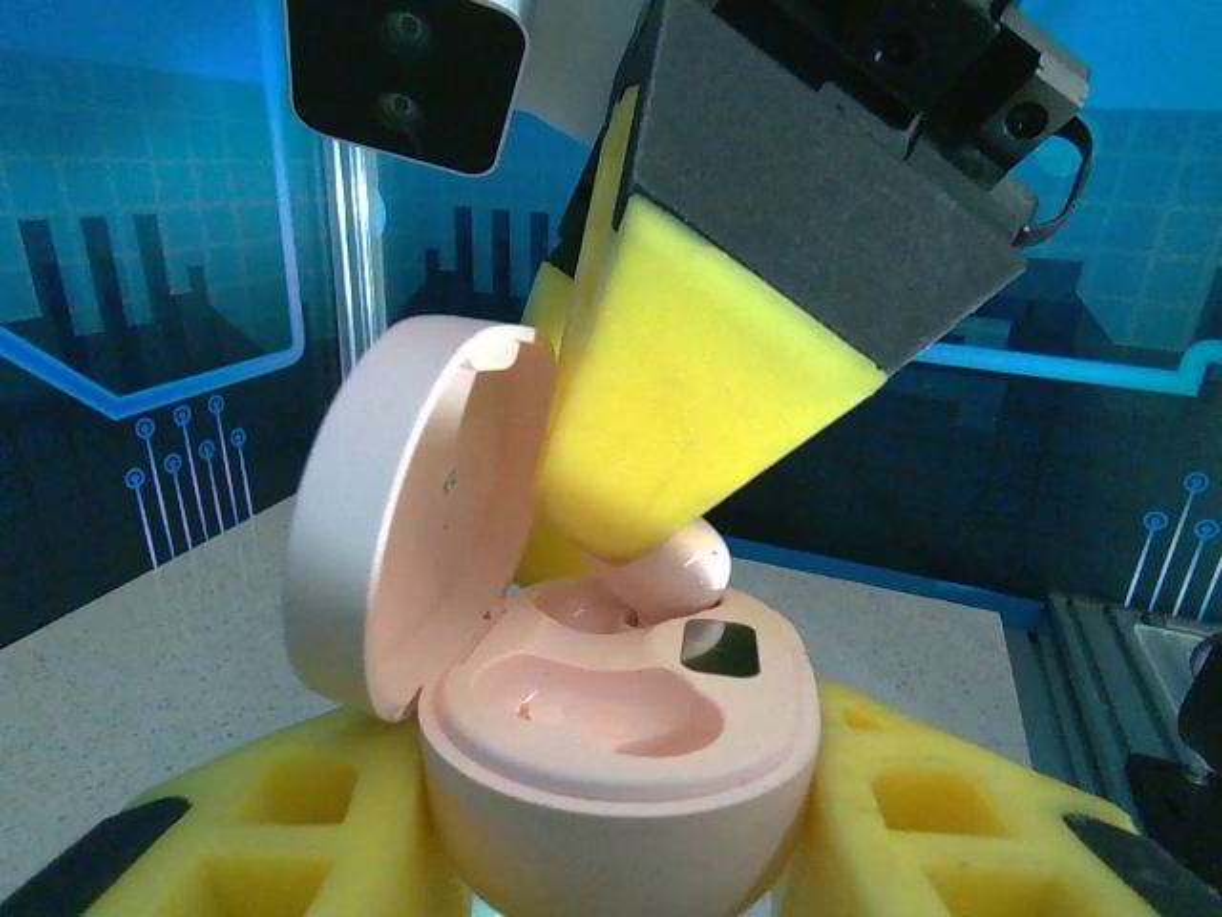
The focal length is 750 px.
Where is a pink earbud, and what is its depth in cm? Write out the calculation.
Location: (674, 570)
Edge pixels: (612, 594), (730, 555)
Apparent size = √((730 - 612)² + (594 - 555)²) = 124 px
Physical size ≈ 1.6 cm
Distance = focal length × physical size / apparent size = 750 × 1.6 / 124 = 9.7 cm
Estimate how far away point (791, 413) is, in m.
0.082
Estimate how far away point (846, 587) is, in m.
0.666
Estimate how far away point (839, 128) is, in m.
0.090
